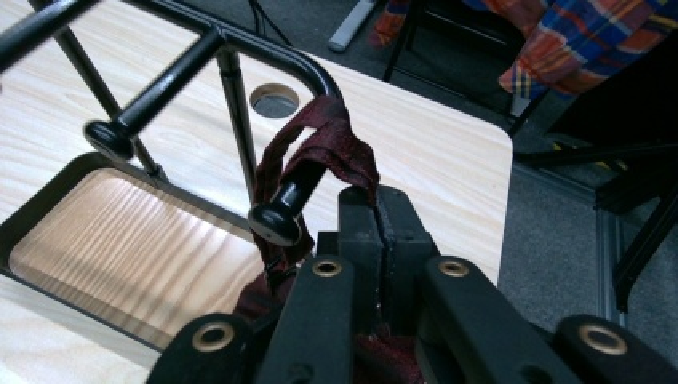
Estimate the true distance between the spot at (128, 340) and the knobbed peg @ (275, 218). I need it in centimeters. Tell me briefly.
Somewhere around 22.7 cm.
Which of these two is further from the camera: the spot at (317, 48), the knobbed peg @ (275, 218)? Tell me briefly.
The spot at (317, 48) is further away.
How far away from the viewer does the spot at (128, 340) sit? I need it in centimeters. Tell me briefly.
22.9 cm from the camera.
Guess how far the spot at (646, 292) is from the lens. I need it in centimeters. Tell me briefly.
It's 101.7 cm away.
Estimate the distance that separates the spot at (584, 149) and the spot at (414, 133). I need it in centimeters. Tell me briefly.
~100.8 cm
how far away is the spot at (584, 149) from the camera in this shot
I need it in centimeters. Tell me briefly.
About 108.7 cm from the camera.
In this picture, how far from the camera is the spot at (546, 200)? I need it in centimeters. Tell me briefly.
Approximately 113.5 cm.
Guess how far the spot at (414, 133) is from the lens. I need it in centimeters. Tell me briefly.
Maybe 36.1 cm.
